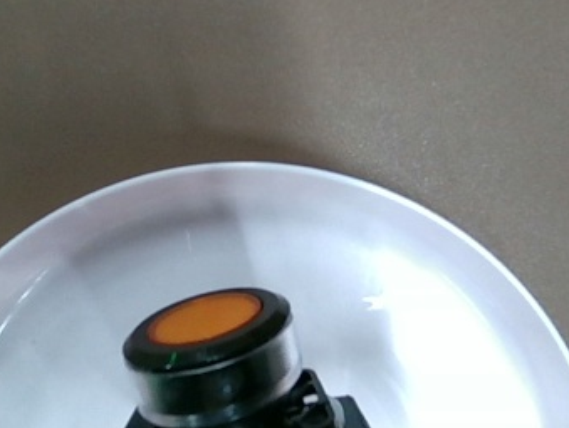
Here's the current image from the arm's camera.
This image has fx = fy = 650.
Please give distance of the plate at (459, 306) from the switch at (210, 353). Roughly is fine.
Estimated: 7 cm.
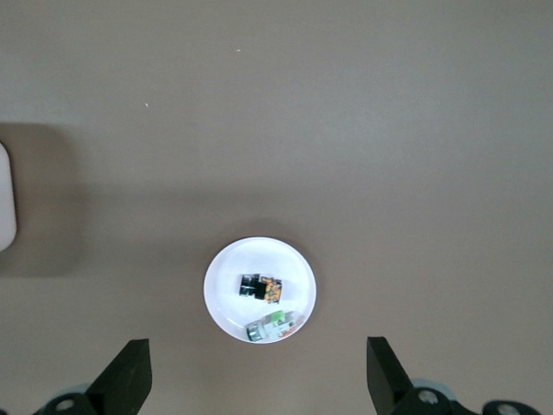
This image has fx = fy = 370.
Please give distance of the point at (88, 240) from the switch at (262, 288). Roughly is fine.
Estimated: 30 cm.
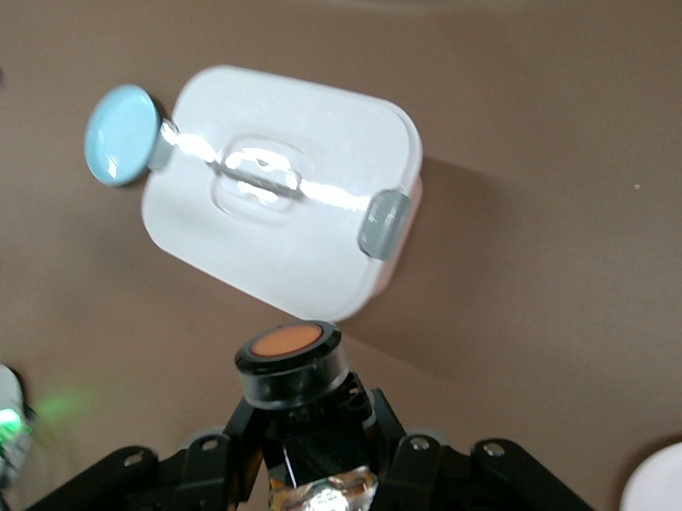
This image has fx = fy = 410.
Please give distance of the switch at (289, 360) from the box at (282, 192). Roughly is fine.
Estimated: 33 cm.
